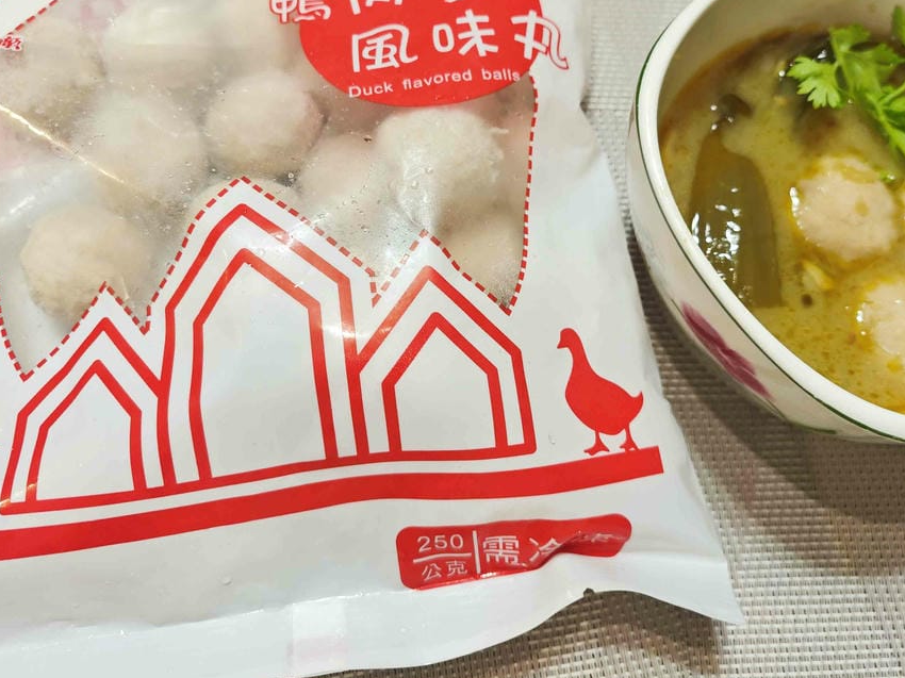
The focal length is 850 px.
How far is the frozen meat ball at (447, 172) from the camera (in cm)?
22.2
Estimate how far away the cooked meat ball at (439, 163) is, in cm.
22.2
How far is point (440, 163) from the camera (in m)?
0.206
